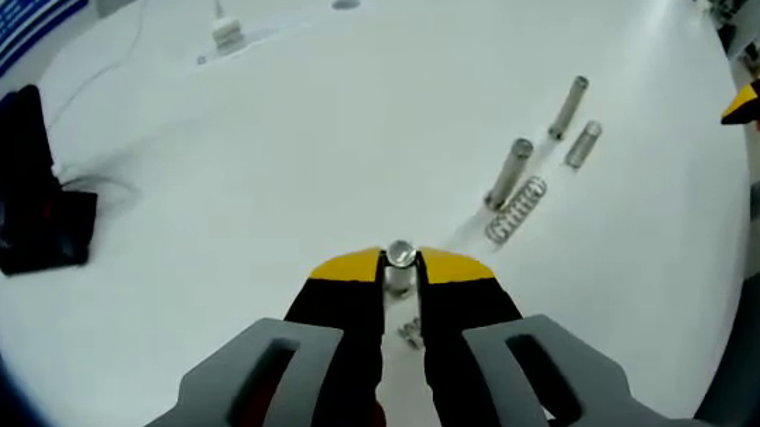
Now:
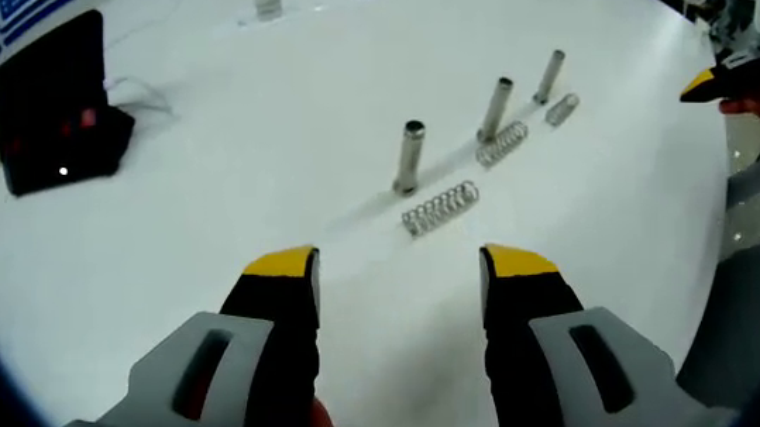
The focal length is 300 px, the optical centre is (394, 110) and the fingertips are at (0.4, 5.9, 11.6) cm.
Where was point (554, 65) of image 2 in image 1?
[576, 94]
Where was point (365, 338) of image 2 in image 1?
out of view
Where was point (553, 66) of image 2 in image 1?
[574, 96]
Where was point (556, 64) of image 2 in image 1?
[577, 92]
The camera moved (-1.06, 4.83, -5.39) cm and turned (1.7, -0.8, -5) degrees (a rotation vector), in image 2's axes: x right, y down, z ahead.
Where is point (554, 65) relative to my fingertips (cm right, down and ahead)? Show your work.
Same point in image 1: (576, 94)
Lens distortion: too large to triangulate
Estimated depth ≈ 24.7 cm
Right of the camera ≈ 14.9 cm
Down from the camera ≈ -4.1 cm
From the fingertips = (right, down, depth) - fingertips = (14.9, -4.1, 24.7) - (0.4, 5.9, 11.6) = (14.5, -10.0, 13.1) cm
If I closed now, would that point be between the fingertips? no
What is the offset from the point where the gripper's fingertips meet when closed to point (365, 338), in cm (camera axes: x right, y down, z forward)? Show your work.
Same point in image 1: out of view, so can't triangulate
Estimated depth ≈ 12.1 cm
Right of the camera ≈ -1.5 cm
Down from the camera ≈ 11.8 cm
From the fingertips = (right, down, depth) - fingertips = (-1.5, 11.8, 12.1) - (0.4, 5.9, 11.6) = (-1.9, 5.9, 0.5) cm
If I closed now, would that point be between the fingertips? no
